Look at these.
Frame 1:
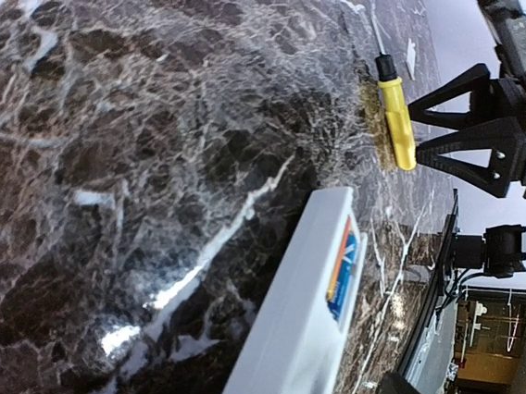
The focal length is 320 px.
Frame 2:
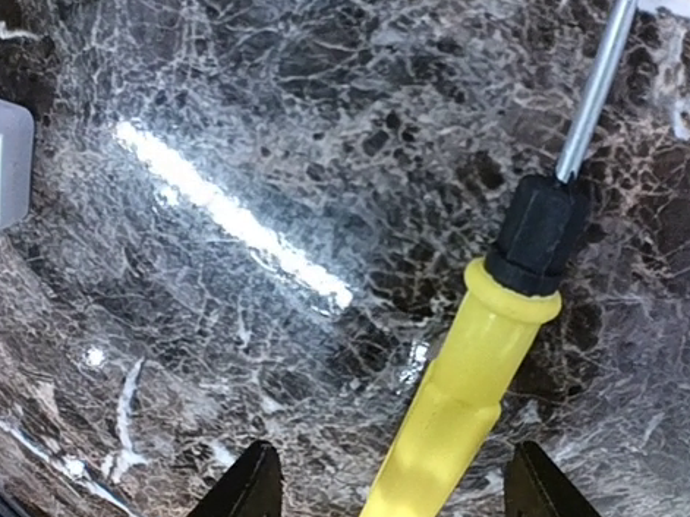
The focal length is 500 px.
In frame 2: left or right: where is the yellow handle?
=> right
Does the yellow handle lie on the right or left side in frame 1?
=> right
